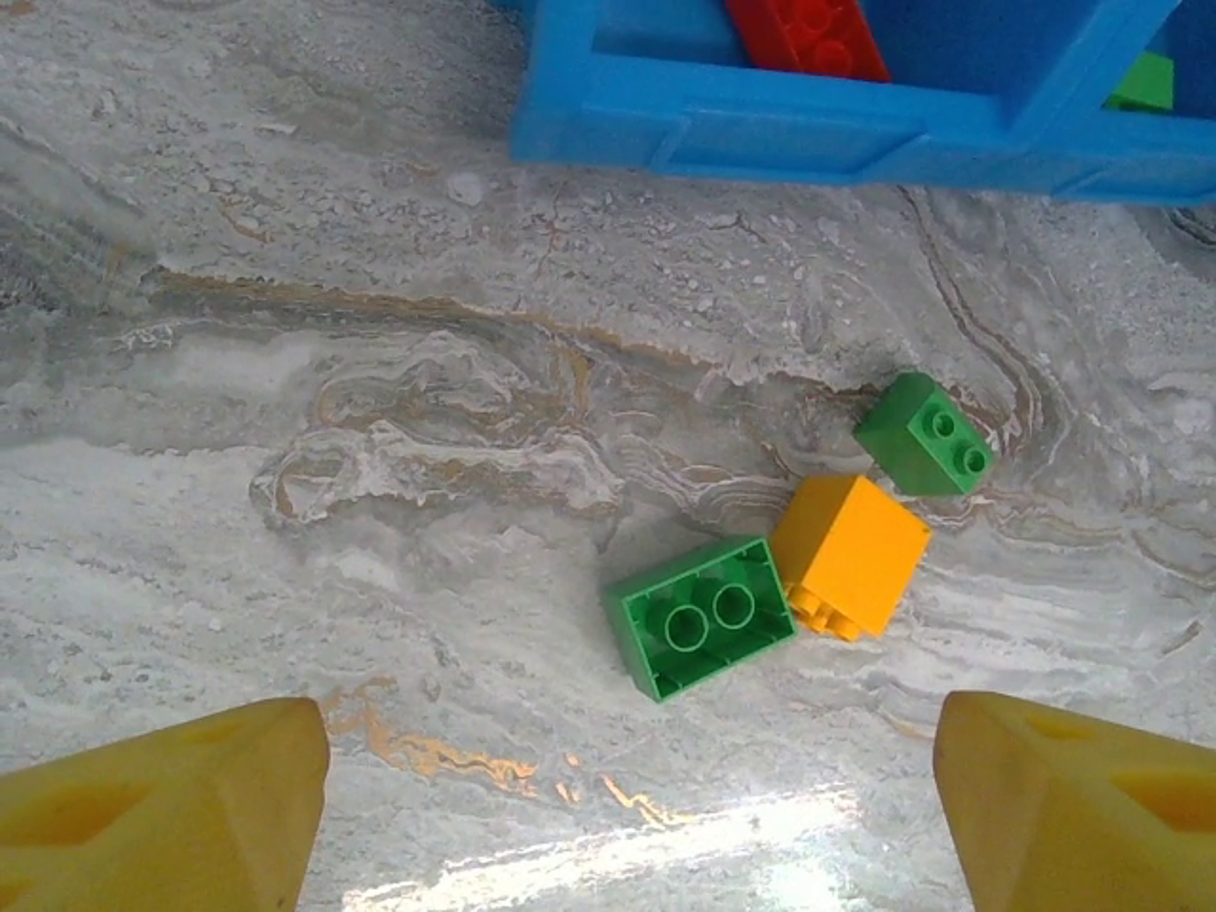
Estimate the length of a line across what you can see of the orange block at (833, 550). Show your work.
Real span ~ 4.4 cm
Edge pixels: (777, 522), (906, 587)
Span in pixels = sqrt((906 - 777)**2 + (587 - 522)**2) = 144 px
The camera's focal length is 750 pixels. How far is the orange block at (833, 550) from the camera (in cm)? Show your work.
Distance from the camera = focal length * real span / span in pixels = 750 * 4.4 / 144 = 22.9 cm
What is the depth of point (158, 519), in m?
0.193
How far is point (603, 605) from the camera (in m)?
0.226
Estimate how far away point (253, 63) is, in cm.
20.7
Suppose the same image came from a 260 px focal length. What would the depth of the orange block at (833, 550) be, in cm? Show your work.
Distance from the camera = focal length * real span / span in pixels = 260 * 4.4 / 144 = 7.9 cm
